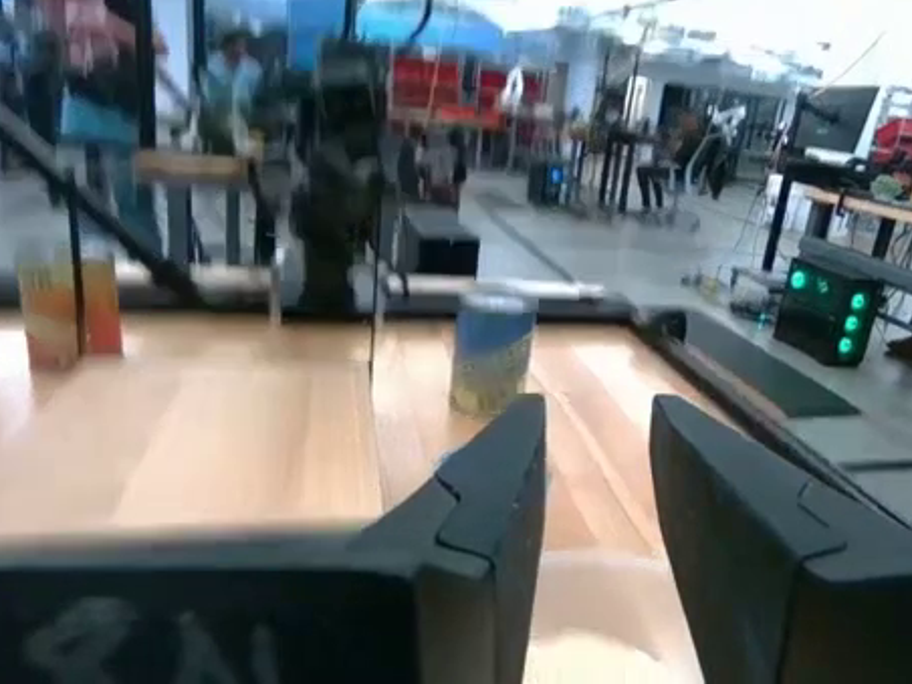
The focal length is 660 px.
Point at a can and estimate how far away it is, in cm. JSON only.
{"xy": [495, 313], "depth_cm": 53.2}
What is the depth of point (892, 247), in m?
3.965
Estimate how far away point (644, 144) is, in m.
5.554
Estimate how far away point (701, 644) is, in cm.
8.2
